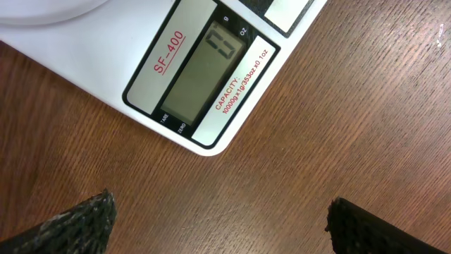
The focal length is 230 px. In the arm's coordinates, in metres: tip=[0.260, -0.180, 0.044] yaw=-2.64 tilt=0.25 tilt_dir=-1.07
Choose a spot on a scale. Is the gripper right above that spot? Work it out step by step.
Scale: at (177, 60)
Going straight down, the gripper lands at: (225, 162)
Error right in the picture ≈ -0.024 m
Error up in the picture ≈ 0.062 m
Picture right, in the arm's axes = (cos(yaw), sin(yaw)) = (cos(-2.64), sin(-2.64)) = (-0.877, -0.481)
Picture up, in the arm's axes = (-sin(yaw), cos(yaw)) = (0.481, -0.877)
Move = error right × picture right + error up × picture up = -0.024 × (-0.877, -0.481) + 0.062 × (0.481, -0.877) = (0.051, -0.043) m
Target = tip + move = (0.260, -0.180) + (0.051, -0.043) = (0.311, -0.223) m
Length of the move = √(0.051² + (-0.043)²) = 0.067 m
Lined up (within 0.02 m)? 0.067 ≥ 0.02, so no
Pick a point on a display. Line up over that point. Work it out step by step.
Display: at (218, 51)
Going straight down, the gripper lands at: (225, 162)
Error right in the picture ≈ -0.003 m
Error up in the picture ≈ 0.067 m
Picture right, in the arm's axes = (cos(yaw), sin(yaw)) = (cos(-2.64), sin(-2.64)) = (-0.877, -0.481)
Picture up, in the arm's axes = (-sin(yaw), cos(yaw)) = (0.481, -0.877)
Move = error right × picture right + error up × picture up = -0.003 × (-0.877, -0.481) + 0.067 × (0.481, -0.877) = (0.035, -0.057) m
Target = tip + move = (0.260, -0.180) + (0.035, -0.057) = (0.295, -0.237) m
Length of the move = √(0.035² + (-0.057)²) = 0.067 m
Already lined up (within 0.02 m)? 0.067 ≥ 0.02, so no
